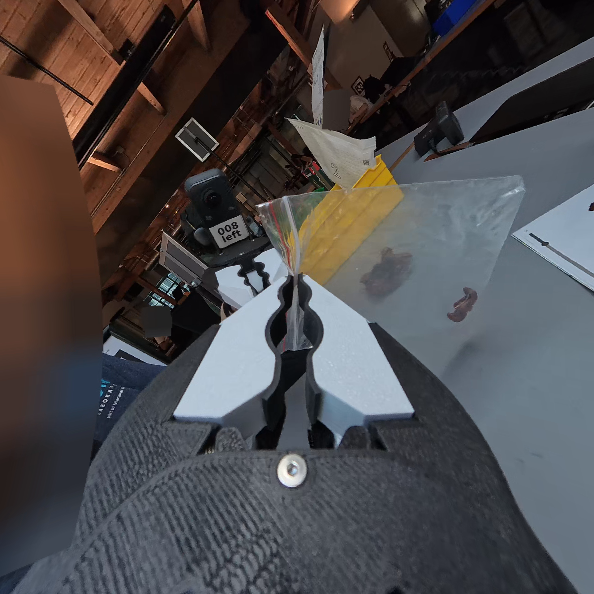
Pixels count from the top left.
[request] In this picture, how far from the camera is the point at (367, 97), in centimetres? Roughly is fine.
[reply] Its depth is about 381 cm.
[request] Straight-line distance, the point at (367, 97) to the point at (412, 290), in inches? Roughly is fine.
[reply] 191 in or so.
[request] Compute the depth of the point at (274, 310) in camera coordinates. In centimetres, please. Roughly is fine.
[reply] The camera is 10 cm from the point at (274, 310).
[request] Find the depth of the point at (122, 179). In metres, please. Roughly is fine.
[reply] Approximately 4.46 m.
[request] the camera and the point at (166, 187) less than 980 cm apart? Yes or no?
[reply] Yes.
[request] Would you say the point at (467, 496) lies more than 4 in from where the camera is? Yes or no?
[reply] No.
